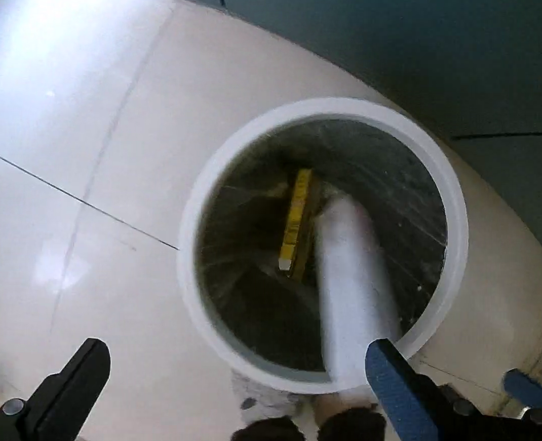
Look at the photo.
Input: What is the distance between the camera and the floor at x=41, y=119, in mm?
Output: 417
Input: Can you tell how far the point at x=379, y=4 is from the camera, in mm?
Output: 204
